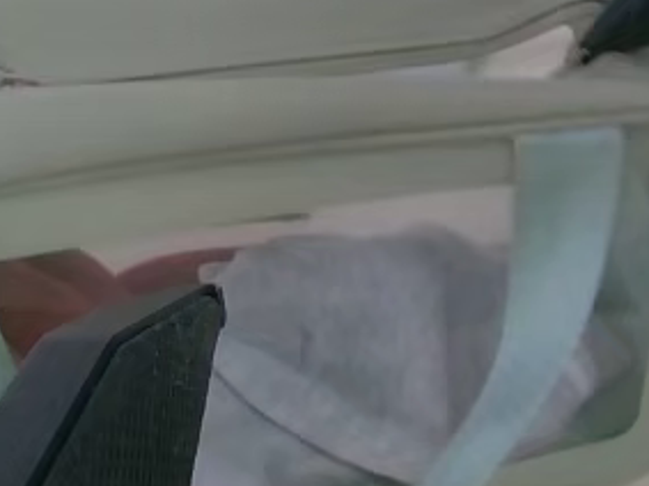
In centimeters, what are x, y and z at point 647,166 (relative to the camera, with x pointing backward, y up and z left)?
(-19.5, 1.7, -7.2)

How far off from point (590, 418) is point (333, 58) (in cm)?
13.0

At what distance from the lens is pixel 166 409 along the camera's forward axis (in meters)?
0.086

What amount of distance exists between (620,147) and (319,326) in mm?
107

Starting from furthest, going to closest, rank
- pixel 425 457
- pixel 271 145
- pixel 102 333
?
pixel 425 457 → pixel 271 145 → pixel 102 333

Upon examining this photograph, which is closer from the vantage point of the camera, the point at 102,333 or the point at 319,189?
the point at 102,333

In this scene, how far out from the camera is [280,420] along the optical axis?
26.0cm

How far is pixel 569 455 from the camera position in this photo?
261mm

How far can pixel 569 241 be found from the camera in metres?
0.193

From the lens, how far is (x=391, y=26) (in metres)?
0.221

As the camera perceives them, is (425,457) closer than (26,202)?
No

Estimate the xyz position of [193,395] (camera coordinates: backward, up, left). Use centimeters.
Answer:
(-9.5, -1.6, 1.3)

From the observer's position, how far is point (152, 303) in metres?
0.094

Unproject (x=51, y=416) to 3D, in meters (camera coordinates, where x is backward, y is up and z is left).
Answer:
(-0.071, -0.013, 0.020)

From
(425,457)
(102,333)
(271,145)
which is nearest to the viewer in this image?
(102,333)

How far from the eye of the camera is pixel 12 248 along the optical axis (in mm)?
195

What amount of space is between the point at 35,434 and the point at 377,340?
0.635 ft

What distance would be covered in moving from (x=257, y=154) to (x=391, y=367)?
0.314 ft

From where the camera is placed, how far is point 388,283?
0.852 ft

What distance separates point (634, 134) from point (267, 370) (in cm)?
12.4

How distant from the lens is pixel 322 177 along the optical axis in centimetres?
19.0

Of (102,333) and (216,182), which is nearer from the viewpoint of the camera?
(102,333)
